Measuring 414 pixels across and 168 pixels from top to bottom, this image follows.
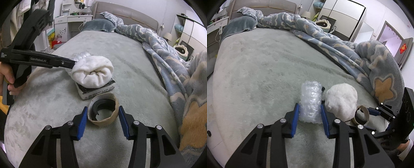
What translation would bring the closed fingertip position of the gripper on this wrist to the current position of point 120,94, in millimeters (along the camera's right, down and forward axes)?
(36, -21, 34)

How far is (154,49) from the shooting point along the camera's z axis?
1.235ft

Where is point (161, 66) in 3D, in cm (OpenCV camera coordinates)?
(24.2, -8.4, 25.5)

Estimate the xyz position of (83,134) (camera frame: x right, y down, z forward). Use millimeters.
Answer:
(-29, 70, 99)

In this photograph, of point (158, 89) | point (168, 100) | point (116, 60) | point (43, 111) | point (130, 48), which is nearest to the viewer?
point (43, 111)

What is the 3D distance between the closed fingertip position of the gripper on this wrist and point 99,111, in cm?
0.9

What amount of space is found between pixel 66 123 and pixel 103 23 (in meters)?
1.073

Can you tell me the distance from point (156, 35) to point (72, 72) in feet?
2.923

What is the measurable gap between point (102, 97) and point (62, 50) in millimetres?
296

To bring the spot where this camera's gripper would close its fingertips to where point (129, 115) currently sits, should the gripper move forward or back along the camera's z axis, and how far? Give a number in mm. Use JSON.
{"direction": "back", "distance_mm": 41}

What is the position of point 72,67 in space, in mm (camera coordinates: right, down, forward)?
(-65, -40, 153)

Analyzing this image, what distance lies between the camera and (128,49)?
394 millimetres

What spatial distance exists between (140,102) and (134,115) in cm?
3.8

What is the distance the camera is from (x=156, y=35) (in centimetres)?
52.0

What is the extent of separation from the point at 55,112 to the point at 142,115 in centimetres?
15.9

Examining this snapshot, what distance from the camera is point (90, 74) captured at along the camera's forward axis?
121 millimetres

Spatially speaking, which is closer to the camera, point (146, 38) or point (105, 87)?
point (105, 87)

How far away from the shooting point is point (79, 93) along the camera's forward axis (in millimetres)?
139

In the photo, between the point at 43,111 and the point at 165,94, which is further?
the point at 165,94

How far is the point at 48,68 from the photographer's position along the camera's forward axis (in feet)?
0.607

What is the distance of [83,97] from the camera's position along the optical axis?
5.30 inches

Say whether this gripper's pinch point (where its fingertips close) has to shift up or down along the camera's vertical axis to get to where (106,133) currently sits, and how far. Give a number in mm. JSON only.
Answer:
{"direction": "down", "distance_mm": 35}

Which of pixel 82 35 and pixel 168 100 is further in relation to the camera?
pixel 82 35

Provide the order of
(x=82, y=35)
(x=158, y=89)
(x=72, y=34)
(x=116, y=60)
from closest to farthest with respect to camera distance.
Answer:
(x=158, y=89), (x=116, y=60), (x=82, y=35), (x=72, y=34)

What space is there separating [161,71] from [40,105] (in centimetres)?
38.3

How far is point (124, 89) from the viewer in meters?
0.175

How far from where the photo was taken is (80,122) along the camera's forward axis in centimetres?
7.6
